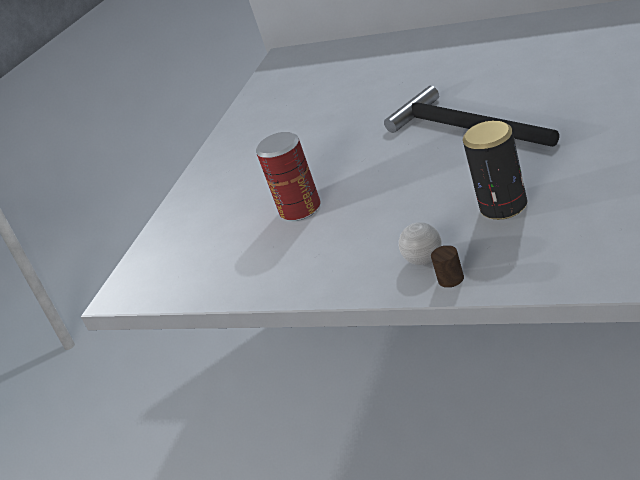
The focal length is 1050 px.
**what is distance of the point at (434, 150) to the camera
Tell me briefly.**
Somewhere near 5.3 ft.

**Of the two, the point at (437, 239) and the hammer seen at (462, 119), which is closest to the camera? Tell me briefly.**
I'd say the point at (437, 239).

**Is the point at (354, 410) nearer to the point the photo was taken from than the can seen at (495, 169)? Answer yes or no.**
no

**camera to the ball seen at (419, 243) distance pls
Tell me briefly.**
The camera is 4.4 ft from the ball seen at (419, 243).

